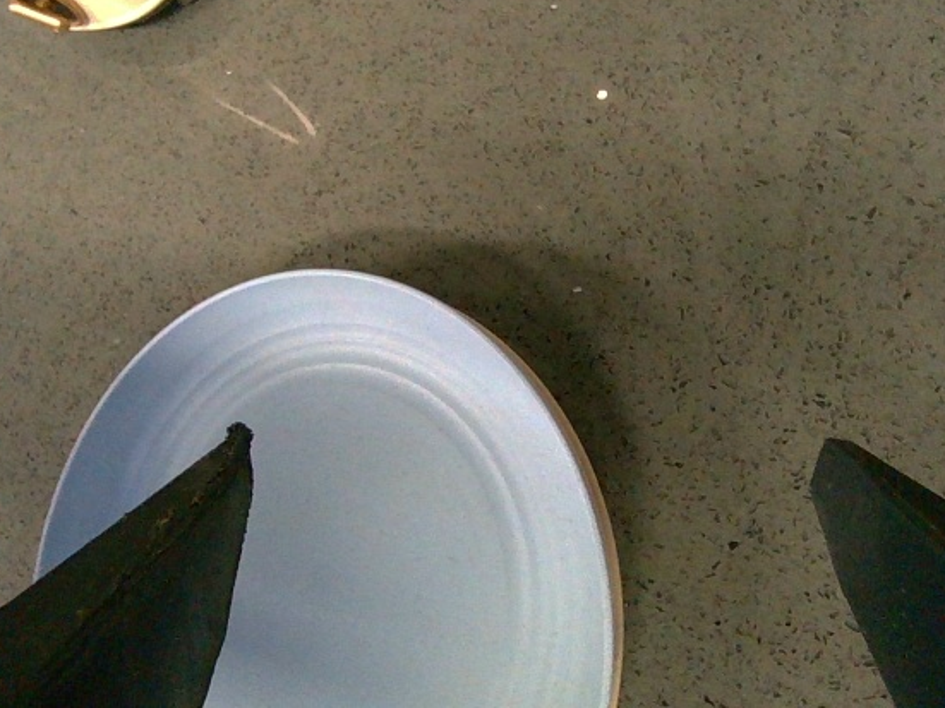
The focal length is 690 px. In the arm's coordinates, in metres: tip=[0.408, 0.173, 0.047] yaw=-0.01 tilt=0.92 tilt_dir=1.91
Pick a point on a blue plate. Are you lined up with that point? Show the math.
Blue plate: at (364, 503)
Where the gripper would land if it went straight down: (663, 500)
Gap right in the image: about -0.102 m
Gap up in the image: about -0.001 m
Image right, in the arm's axes = (cos(yaw), sin(yaw)) = (cos(-0.01), sin(-0.01)) = (1.000, -0.010)
Image up, in the arm's axes = (-sin(yaw), cos(yaw)) = (0.010, 1.000)
Move = gap right * image right + gap up * image up = -0.102 * (1.000, -0.010) + (-0.001) * (0.010, 1.000) = (-0.102, 0.000) m
New position = tip + move = (0.408, 0.173) + (-0.102, 0.000) = (0.306, 0.173) m
Distance to move = sqrt((-0.102)^2 + 0.000^2) = 0.102 m
Lined up (within 0.02 m)? 0.102 >= 0.02, so no
